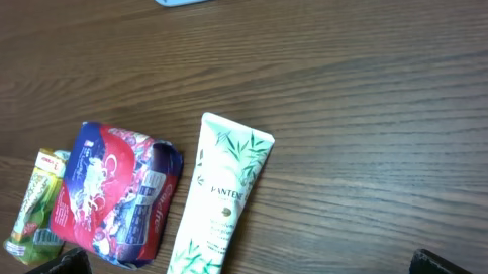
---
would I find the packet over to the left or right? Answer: left
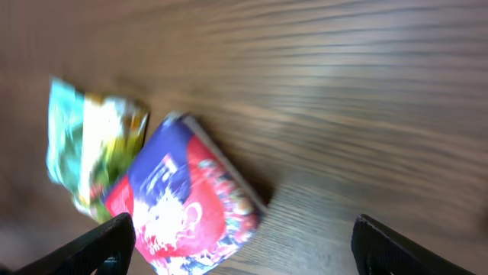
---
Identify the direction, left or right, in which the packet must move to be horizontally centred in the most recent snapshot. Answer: right
